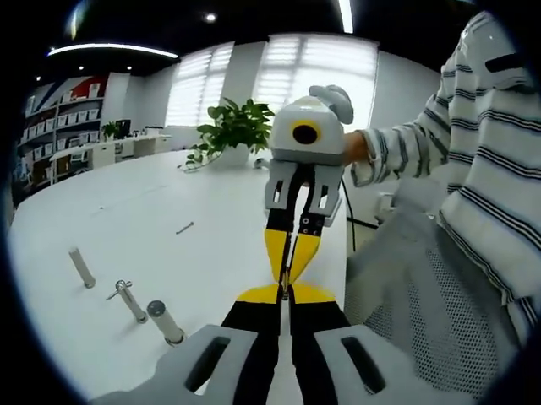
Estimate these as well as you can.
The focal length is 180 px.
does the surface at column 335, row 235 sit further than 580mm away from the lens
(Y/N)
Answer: N
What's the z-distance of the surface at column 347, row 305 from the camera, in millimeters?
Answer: 251mm
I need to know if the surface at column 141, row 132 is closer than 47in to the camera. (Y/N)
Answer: N
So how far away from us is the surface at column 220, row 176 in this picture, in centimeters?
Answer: 68.5cm
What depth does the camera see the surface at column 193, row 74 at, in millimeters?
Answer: 2625mm
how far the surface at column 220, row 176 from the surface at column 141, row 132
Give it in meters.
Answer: 3.602m
